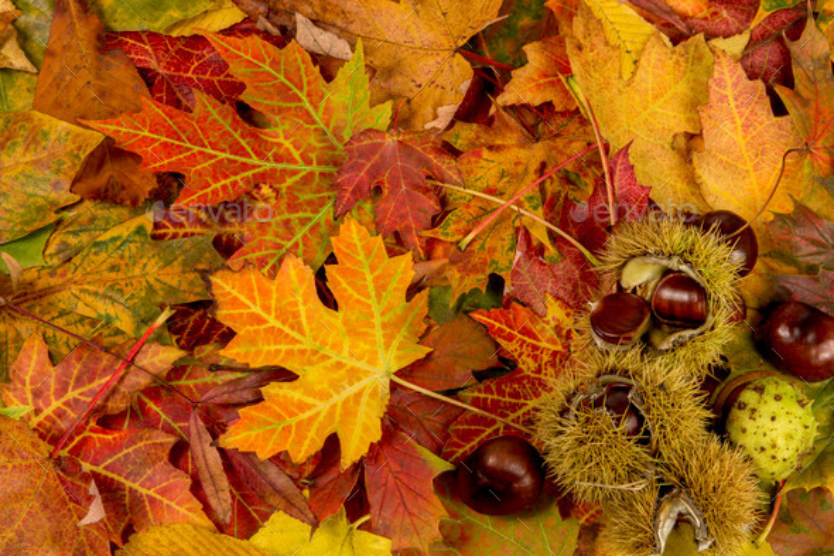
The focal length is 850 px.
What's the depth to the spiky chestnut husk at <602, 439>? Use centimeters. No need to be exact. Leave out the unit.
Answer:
28
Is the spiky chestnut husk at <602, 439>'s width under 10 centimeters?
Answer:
yes
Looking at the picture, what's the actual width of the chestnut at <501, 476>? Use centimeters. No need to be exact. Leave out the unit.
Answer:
3
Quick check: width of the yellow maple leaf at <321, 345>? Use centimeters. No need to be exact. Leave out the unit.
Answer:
9
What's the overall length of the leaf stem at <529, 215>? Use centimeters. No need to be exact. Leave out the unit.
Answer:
7
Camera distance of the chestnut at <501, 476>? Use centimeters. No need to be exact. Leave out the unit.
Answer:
31
